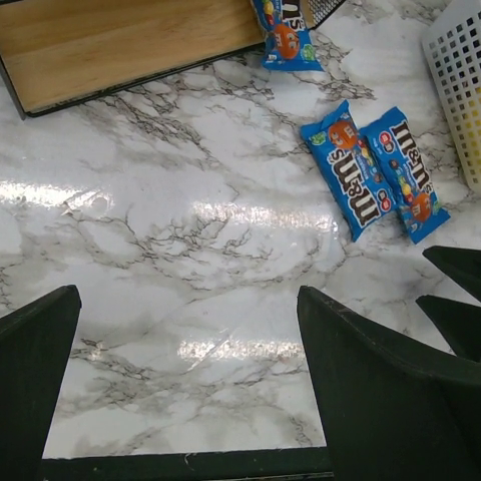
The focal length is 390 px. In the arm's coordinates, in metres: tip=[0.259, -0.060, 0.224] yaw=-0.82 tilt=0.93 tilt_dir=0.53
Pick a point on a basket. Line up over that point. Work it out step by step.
Basket: at (466, 52)
Going straight down, the gripper lands at: (127, 272)
Error right in the image ~ 0.319 m
Error up in the image ~ 0.214 m
Image right, in the arm's axes = (cos(yaw), sin(yaw)) = (cos(-0.82), sin(-0.82)) = (0.682, -0.731)
Image up, in the arm's axes = (-sin(yaw), cos(yaw)) = (0.731, 0.682)
Move = error right * image right + error up * image up = 0.319 * (0.682, -0.731) + 0.214 * (0.731, 0.682) = (0.374, -0.087) m
New position = tip + move = (0.259, -0.060) + (0.374, -0.087) = (0.633, -0.147) m
Length of the move = sqrt(0.374**2 + (-0.087)**2) = 0.384 m
Lined up to begin with (within 0.02 m)? 0.384 >= 0.02, so no
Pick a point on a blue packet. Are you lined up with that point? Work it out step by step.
Blue packet: at (359, 187)
Going straight down, the gripper lands at: (127, 272)
Error right in the image ~ 0.230 m
Error up in the image ~ 0.084 m
Image right, in the arm's axes = (cos(yaw), sin(yaw)) = (cos(-0.82), sin(-0.82)) = (0.682, -0.731)
Image up, in the arm's axes = (-sin(yaw), cos(yaw)) = (0.731, 0.682)
Move = error right * image right + error up * image up = 0.230 * (0.682, -0.731) + 0.084 * (0.731, 0.682) = (0.218, -0.111) m
New position = tip + move = (0.259, -0.060) + (0.218, -0.111) = (0.477, -0.171) m
Length of the move = sqrt(0.218**2 + (-0.111)**2) = 0.245 m
Lined up (within 0.02 m)? 0.245 >= 0.02, so no
